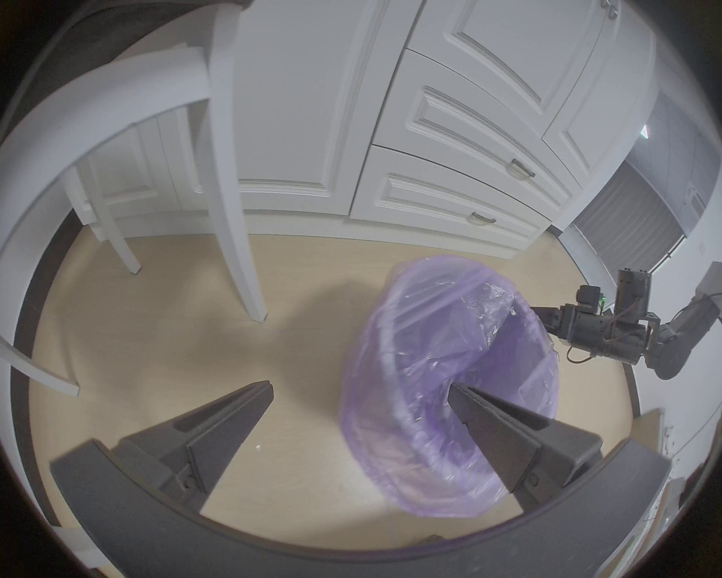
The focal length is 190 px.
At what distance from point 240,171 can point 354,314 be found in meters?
0.381

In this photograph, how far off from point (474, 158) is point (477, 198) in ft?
0.444

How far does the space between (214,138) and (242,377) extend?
33.5cm

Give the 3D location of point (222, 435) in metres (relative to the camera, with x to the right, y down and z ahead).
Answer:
(-0.050, 0.052, 0.050)

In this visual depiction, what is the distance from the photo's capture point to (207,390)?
25.4 cm

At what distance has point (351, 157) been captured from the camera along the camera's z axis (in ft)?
1.116

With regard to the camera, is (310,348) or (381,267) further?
(381,267)

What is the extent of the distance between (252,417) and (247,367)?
0.921 feet

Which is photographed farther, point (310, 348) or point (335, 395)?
point (310, 348)

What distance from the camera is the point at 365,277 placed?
0.475m

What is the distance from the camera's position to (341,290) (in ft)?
1.430

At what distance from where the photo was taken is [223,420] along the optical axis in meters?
0.053

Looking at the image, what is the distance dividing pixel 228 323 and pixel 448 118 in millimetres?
581

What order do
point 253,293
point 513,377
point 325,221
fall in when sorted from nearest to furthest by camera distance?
point 513,377, point 253,293, point 325,221

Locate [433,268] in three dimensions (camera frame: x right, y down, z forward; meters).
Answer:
(0.074, -0.022, 0.191)

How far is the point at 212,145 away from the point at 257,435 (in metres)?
0.375

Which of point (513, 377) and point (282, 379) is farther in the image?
point (282, 379)

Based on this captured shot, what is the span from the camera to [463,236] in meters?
0.605

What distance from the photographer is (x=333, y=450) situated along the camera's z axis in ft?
0.866

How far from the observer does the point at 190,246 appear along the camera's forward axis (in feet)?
1.269

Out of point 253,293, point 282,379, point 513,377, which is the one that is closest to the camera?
point 513,377

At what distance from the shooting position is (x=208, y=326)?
0.311 metres

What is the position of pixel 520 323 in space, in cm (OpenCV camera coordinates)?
(21.1, 4.4, 21.0)
